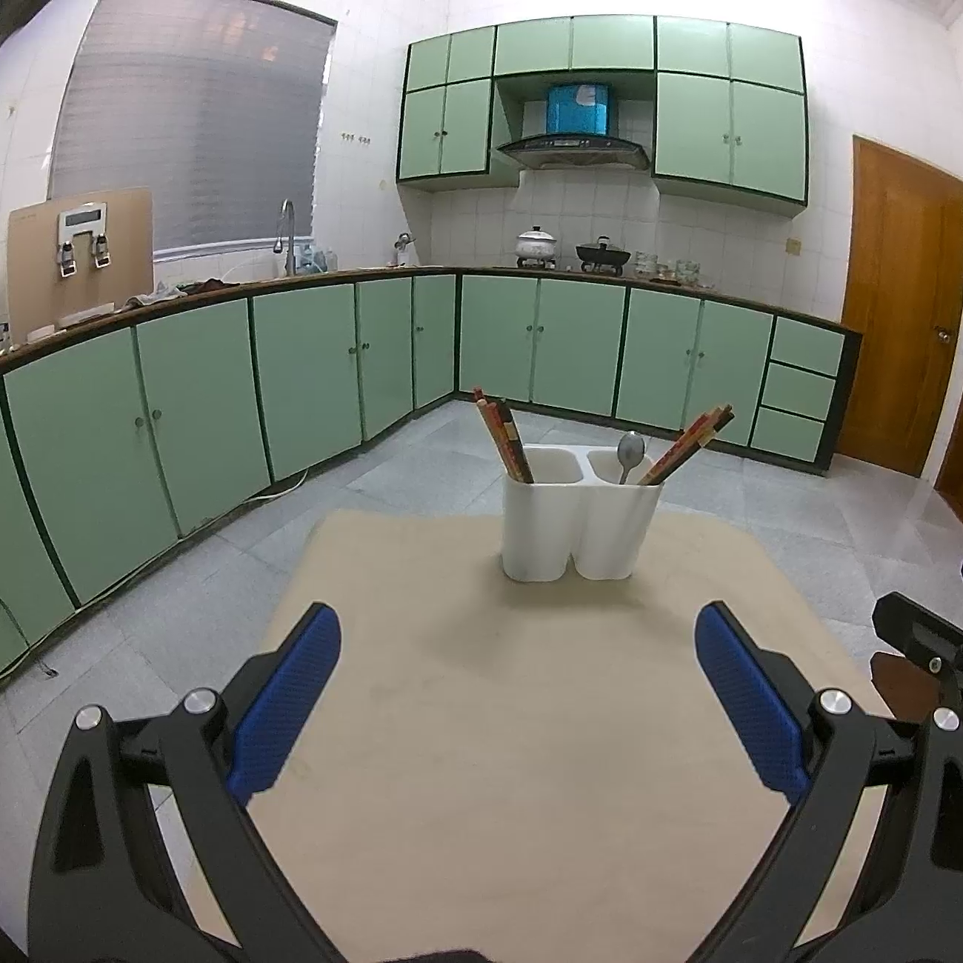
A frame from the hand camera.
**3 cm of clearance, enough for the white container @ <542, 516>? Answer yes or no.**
No

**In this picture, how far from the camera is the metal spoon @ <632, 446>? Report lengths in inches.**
17.8 in

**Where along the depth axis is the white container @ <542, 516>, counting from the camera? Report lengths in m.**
0.410 m

